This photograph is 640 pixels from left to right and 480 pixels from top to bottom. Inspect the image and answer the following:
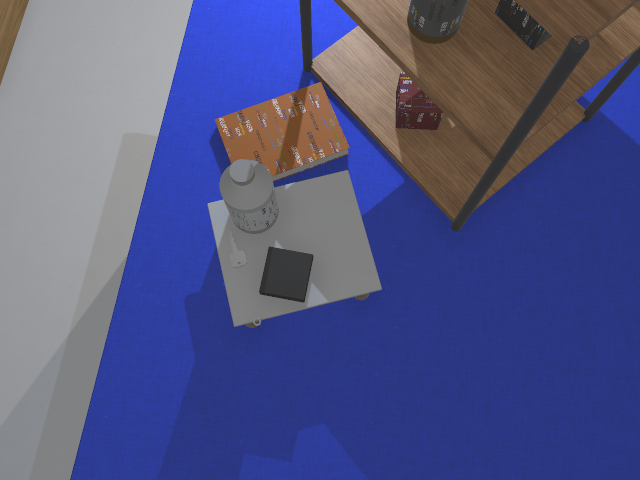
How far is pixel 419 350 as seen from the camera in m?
0.971

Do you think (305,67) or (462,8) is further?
(305,67)

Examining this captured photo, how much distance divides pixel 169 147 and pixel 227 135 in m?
0.102

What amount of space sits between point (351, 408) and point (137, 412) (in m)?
0.313

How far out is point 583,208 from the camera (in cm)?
103.0

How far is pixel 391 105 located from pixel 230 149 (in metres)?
0.272

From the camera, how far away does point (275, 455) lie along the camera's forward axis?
0.931m

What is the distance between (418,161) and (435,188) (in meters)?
0.052

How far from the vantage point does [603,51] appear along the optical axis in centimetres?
80.9

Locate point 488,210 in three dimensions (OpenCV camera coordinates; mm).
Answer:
(267, -47, 1030)

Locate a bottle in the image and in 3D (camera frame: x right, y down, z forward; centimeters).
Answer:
(249,196), at (-8.9, -5.5, 81.6)

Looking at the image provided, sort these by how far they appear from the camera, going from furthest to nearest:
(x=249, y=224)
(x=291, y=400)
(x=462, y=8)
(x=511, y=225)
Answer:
(x=511, y=225) → (x=291, y=400) → (x=249, y=224) → (x=462, y=8)

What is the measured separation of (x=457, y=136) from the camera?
1.047m

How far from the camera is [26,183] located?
6.698 feet

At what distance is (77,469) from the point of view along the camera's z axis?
927mm

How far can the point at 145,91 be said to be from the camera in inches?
83.75

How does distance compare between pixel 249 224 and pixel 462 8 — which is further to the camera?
pixel 249 224

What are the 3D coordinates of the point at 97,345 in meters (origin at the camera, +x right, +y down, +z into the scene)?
(-0.653, 0.309, 1.903)
